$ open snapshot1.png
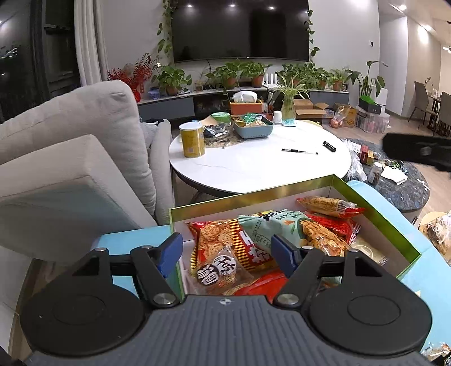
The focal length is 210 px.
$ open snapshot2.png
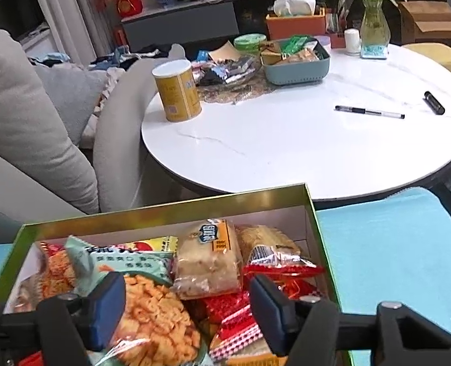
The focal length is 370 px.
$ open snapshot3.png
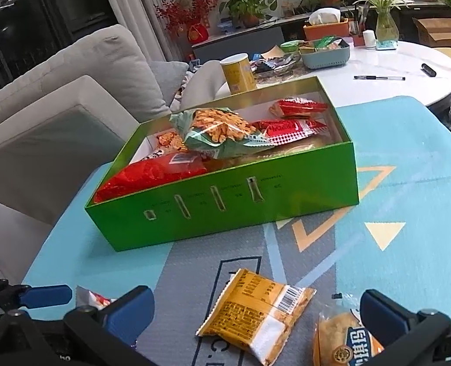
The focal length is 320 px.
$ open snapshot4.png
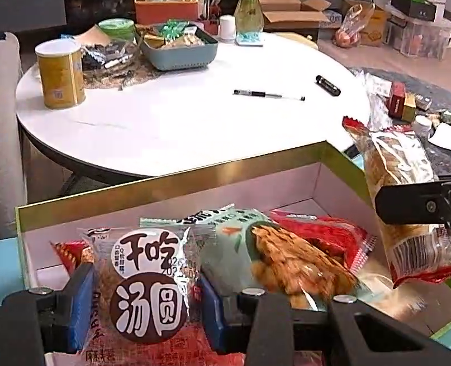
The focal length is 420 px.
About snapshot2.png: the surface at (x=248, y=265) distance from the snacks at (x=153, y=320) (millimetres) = 74
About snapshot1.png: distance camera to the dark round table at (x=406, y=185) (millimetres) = 682
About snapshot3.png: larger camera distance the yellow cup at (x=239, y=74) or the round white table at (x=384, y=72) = yellow cup
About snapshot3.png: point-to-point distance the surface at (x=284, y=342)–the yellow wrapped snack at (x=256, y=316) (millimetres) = 28
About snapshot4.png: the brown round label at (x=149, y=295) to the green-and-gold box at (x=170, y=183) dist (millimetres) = 196
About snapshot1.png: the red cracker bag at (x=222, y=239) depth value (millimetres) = 263
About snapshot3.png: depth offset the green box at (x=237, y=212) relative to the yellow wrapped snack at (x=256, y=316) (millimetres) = 94
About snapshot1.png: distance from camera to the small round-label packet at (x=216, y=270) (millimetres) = 214
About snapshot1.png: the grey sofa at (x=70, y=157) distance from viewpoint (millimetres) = 229
